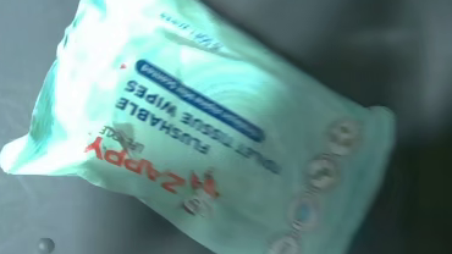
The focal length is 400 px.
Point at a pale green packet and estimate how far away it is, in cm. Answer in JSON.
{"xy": [180, 116], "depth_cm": 12.5}
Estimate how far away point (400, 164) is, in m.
0.172
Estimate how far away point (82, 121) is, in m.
0.120
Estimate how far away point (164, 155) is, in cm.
12.5
